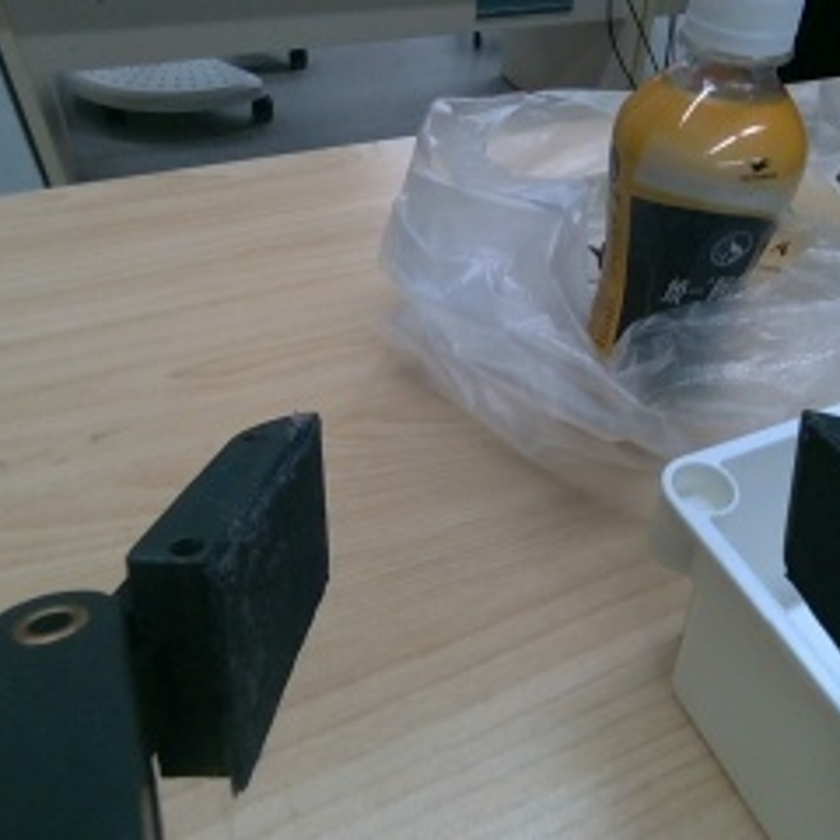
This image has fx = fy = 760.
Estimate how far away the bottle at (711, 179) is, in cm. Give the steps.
Real size ≈ 5.4 cm
Opposite edges: (612, 167), (796, 190)
Apparent size = √((796 - 612)² + (190 - 167)²) = 185 px
Distance = focal length · real size / apparent size = 760 · 5.4 / 185 = 22.2 cm
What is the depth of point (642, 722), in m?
0.23
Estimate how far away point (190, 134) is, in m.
1.76
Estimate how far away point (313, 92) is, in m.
1.96
